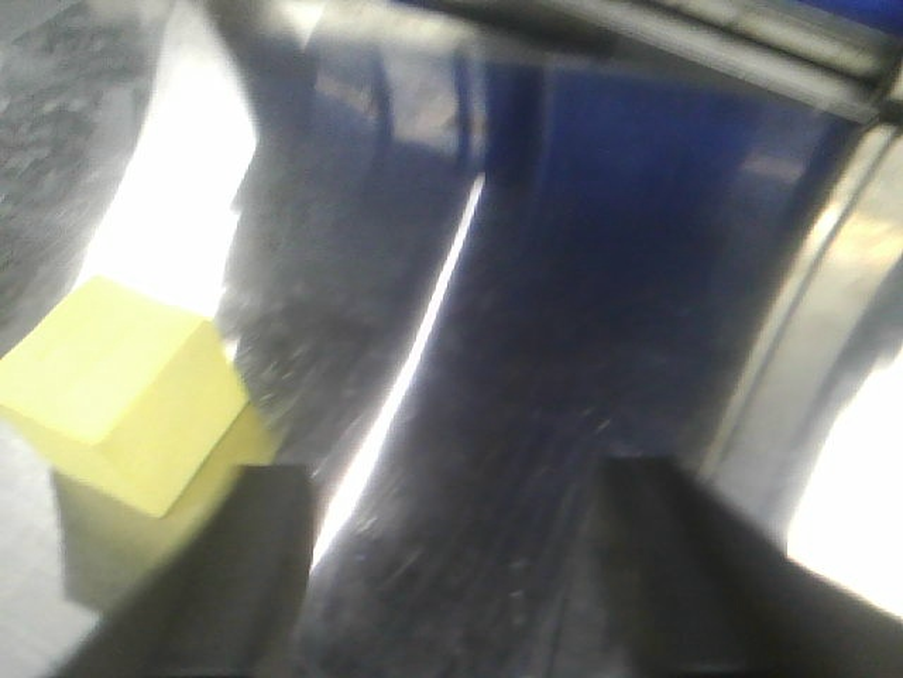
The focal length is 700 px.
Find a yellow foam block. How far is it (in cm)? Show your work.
Location: (123, 389)
Endpoints: (38, 325), (209, 450)
Size in pixels = √((209 - 38)² + (450 - 325)²) = 212 px
Real size ≈ 7.8 cm
Distance = focal length · real size / size in pixels = 700 · 7.8 / 212 = 25.8 cm
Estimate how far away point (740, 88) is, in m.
0.468
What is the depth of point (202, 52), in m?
0.472
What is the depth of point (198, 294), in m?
0.342
